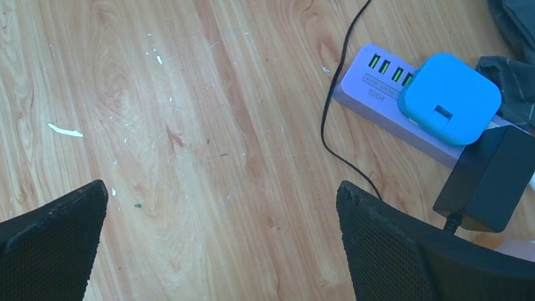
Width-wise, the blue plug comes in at 6.7 cm.
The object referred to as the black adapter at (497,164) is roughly 7.9 cm long.
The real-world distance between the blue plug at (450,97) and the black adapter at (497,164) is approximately 6.1 cm.
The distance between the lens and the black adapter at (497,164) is 25.9 cm.
